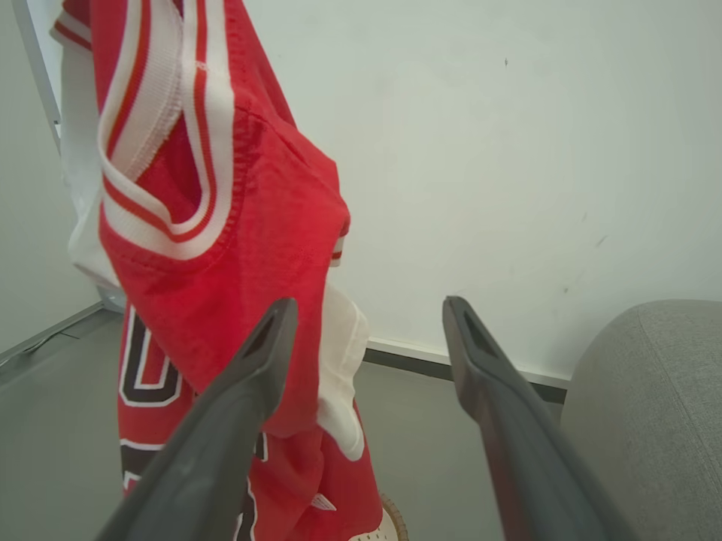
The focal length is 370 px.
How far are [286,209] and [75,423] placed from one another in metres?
0.713

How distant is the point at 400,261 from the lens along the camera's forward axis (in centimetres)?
68.9

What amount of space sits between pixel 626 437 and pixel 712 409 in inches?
3.93

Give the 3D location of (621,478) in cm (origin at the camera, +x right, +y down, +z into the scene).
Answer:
(26.7, 21.2, 33.5)

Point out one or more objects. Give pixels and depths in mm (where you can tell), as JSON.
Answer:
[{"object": "jersey", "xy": [225, 226]}, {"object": "basket", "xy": [392, 527]}, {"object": "seat", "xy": [714, 406], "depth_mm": 277}]

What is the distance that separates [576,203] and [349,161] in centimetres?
37.5

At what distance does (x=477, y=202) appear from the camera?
0.593 meters

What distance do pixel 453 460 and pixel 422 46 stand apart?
656mm

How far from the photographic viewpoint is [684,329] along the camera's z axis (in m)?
0.371

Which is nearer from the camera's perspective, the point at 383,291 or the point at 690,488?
the point at 690,488

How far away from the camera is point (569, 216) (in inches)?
21.37

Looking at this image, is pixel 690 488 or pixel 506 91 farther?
pixel 506 91

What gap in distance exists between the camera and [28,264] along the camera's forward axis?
76.9 centimetres

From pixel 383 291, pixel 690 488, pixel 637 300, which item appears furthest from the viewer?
pixel 383 291

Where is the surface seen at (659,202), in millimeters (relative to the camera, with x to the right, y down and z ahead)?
(422, -98, 488)

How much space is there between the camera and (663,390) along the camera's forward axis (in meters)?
0.331

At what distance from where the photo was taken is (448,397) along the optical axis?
28.35 inches

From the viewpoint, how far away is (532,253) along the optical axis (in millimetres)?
587
